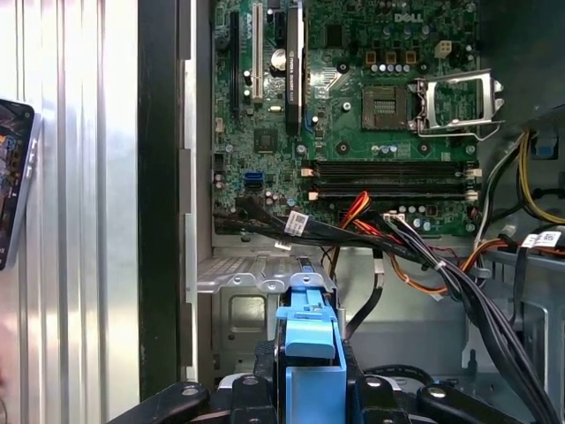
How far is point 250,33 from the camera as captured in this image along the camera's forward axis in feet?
1.049

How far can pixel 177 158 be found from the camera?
167 mm

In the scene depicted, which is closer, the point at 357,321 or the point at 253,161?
the point at 357,321

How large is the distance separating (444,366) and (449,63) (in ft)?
0.950

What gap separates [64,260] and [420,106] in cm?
37.1

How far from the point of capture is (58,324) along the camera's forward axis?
344mm

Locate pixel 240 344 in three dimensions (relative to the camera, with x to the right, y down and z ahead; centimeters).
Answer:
(-3.9, 12.5, 33.7)

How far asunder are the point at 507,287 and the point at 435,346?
10.5 centimetres

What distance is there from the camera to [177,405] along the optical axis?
0.095m

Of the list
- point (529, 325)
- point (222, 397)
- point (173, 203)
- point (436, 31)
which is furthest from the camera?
point (436, 31)

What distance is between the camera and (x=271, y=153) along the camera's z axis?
0.323 m

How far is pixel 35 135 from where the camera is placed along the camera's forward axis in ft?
1.089

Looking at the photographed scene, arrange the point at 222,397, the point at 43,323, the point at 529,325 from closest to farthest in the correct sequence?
1. the point at 222,397
2. the point at 529,325
3. the point at 43,323

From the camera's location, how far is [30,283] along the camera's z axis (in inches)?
13.46

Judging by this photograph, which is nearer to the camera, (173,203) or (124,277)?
(173,203)

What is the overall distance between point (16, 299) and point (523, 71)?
0.497m

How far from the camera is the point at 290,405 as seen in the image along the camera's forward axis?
0.118 metres

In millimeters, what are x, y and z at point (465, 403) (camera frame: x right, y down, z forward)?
(53, 54, 100)

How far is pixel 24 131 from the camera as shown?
328 millimetres

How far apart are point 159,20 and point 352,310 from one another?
0.286 m

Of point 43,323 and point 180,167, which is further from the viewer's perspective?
point 43,323

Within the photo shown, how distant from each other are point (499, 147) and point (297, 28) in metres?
0.223

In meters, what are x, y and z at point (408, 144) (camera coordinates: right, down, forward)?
(0.118, -0.066, 0.322)
